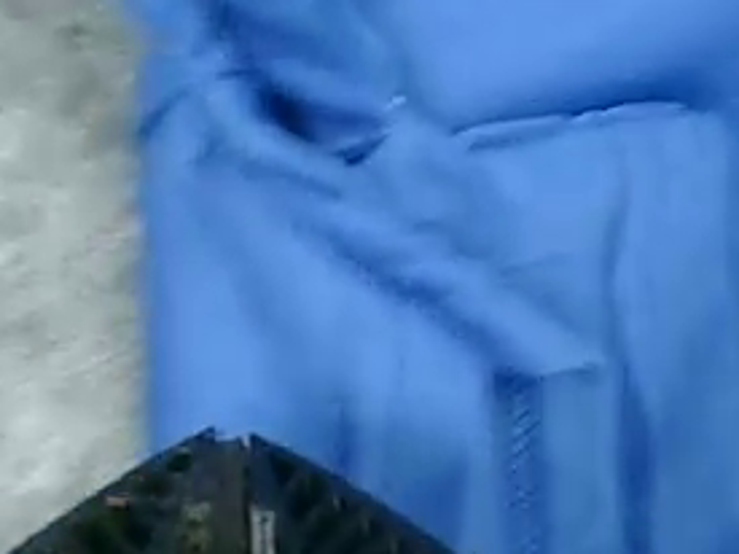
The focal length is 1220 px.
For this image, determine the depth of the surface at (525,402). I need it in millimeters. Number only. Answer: 174
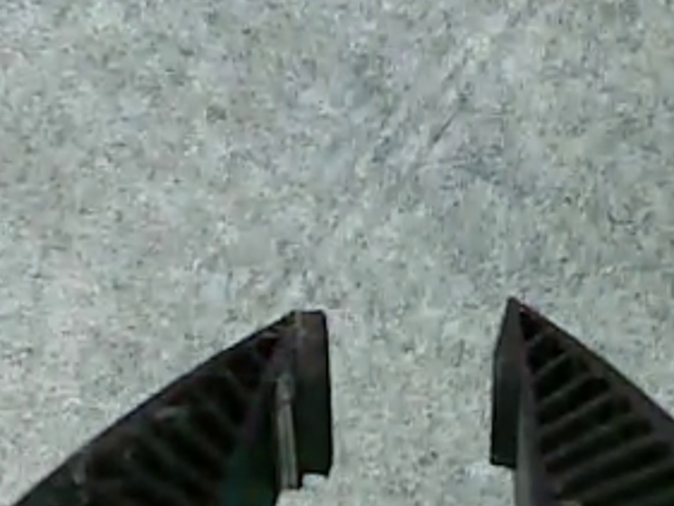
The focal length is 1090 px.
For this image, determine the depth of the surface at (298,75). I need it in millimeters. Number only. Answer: 240
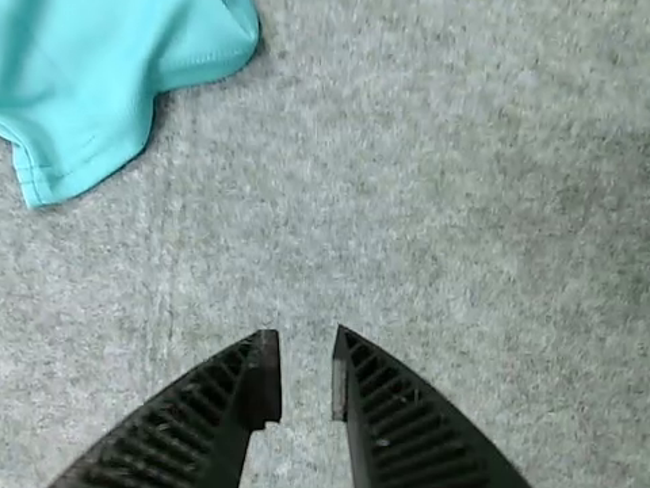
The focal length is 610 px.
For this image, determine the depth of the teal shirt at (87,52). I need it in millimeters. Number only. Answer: 274
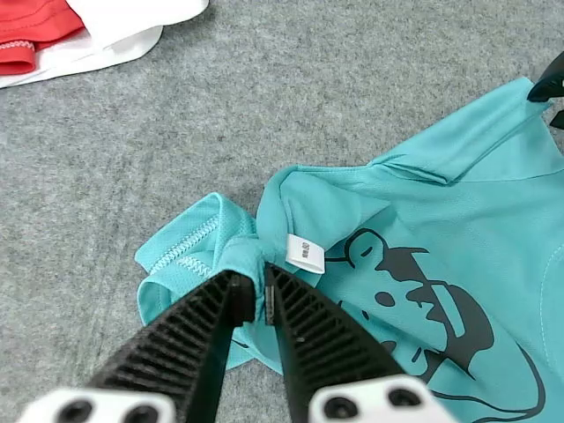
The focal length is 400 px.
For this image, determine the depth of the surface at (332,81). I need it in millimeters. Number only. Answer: 262
